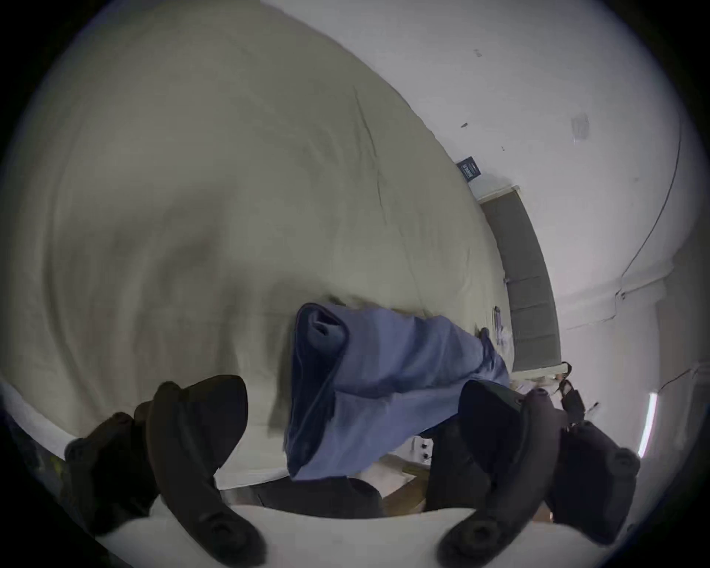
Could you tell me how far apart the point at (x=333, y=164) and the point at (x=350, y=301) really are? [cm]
14.5
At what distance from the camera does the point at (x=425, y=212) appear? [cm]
35.5
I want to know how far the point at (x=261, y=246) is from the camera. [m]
0.132
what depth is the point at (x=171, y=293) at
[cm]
8.7
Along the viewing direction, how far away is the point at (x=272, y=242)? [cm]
13.9
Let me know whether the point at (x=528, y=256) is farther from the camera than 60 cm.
yes
